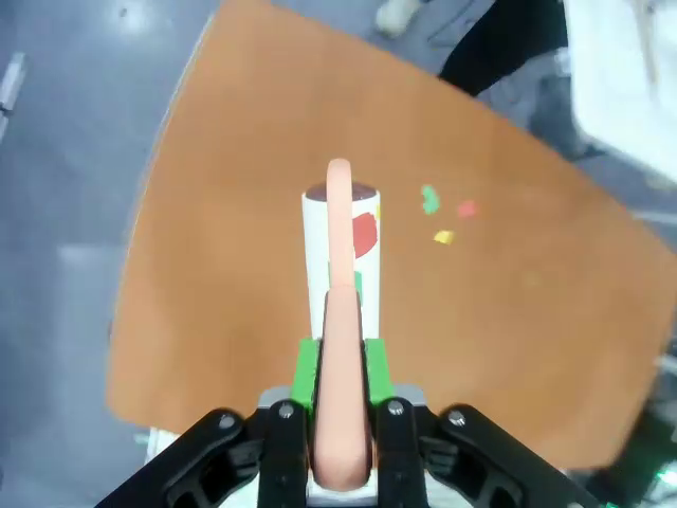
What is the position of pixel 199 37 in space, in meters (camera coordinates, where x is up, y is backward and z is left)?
(0.774, -1.122, 0.481)

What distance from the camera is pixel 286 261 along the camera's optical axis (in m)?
0.478

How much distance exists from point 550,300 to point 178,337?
1.917ft

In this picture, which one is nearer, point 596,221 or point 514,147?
point 514,147

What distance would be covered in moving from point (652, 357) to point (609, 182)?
1.294m

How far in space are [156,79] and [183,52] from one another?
0.135 metres

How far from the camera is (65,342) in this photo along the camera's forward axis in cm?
116.8

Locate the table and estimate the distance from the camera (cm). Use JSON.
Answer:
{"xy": [244, 159], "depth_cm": 44.5}

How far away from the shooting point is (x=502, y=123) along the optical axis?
0.519m

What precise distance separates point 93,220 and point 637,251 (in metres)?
1.563

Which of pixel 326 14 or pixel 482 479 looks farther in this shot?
pixel 326 14

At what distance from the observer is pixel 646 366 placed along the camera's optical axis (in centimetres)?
71.2

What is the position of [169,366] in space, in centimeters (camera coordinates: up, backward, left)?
(-14.1, -46.2, 22.2)

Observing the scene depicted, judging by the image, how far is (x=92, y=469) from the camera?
1.251m

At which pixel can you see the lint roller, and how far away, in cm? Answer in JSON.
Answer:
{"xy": [339, 255], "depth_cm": 15.9}

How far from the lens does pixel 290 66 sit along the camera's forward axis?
438 millimetres

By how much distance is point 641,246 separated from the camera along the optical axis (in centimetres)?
63.9

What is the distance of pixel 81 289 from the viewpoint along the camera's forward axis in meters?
1.161
